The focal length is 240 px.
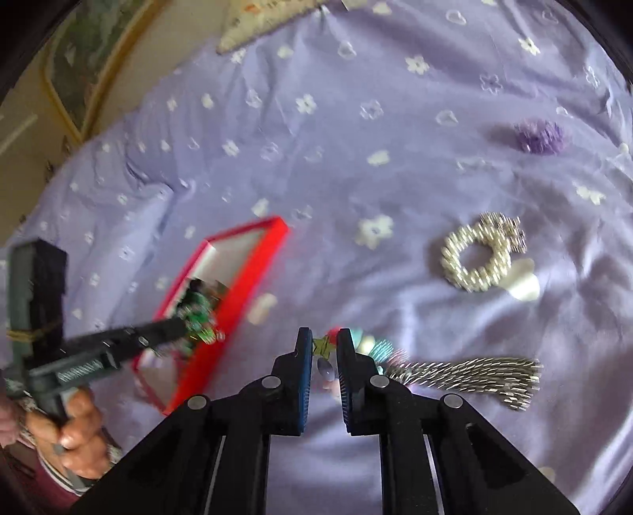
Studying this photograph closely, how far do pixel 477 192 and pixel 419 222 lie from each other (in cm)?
7.2

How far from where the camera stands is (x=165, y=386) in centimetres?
25.2

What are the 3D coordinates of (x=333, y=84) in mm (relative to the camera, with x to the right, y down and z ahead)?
(25, -384, 391)

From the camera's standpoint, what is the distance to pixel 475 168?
8.56 inches

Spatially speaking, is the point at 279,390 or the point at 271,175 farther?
the point at 271,175

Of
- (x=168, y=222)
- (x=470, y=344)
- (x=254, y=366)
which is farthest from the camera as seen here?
(x=168, y=222)

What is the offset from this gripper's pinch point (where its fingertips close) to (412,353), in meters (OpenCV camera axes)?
(0.060, 0.018, 0.019)

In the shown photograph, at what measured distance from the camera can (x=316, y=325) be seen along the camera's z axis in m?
0.205

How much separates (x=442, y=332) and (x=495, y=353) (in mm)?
42

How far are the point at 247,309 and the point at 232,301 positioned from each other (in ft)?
0.065

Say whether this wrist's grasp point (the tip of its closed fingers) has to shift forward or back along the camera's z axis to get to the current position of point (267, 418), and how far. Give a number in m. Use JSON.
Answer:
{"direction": "back", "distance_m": 0.064}

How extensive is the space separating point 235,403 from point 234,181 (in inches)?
22.91

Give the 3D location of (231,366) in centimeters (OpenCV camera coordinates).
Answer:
(-8.8, 9.3, 21.6)

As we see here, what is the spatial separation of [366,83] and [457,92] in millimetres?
177

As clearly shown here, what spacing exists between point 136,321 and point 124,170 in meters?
0.700

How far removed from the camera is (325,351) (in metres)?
0.130

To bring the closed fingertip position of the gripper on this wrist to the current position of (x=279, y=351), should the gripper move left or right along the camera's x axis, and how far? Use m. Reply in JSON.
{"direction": "left", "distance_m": 0.037}

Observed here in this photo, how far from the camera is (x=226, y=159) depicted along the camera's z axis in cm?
57.8

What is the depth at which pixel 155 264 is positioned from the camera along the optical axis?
592mm

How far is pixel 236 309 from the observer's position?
26.1 cm

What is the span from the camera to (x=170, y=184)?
0.708 metres

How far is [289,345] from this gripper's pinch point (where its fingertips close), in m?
0.084

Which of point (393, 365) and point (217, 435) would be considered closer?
point (217, 435)

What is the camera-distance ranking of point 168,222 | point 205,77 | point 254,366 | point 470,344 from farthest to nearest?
point 168,222 → point 205,77 → point 254,366 → point 470,344

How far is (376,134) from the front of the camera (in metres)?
0.363

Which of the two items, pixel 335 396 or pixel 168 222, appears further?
pixel 168 222

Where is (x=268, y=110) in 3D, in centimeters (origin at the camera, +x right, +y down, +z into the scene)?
(-12.0, -36.7, 46.0)
